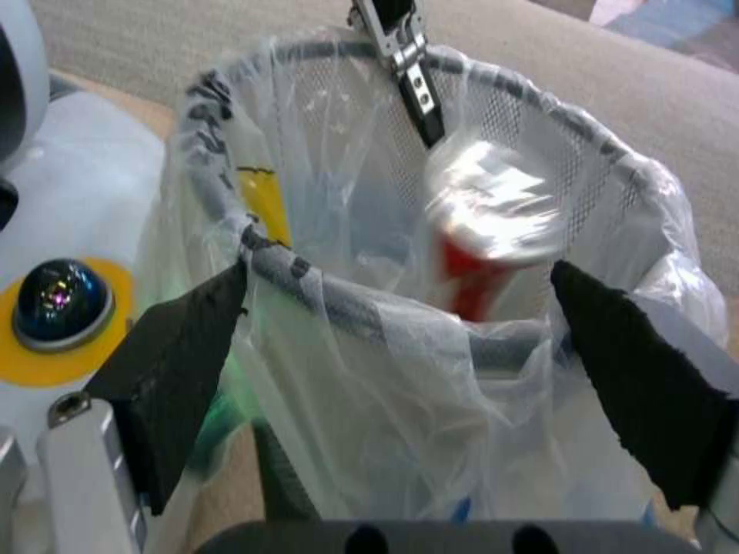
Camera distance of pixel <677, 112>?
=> approximately 148.5 cm
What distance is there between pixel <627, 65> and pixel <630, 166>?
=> approximately 200.7 cm
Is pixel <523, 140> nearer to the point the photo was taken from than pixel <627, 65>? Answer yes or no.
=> yes
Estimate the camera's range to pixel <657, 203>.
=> approximately 18.8 cm
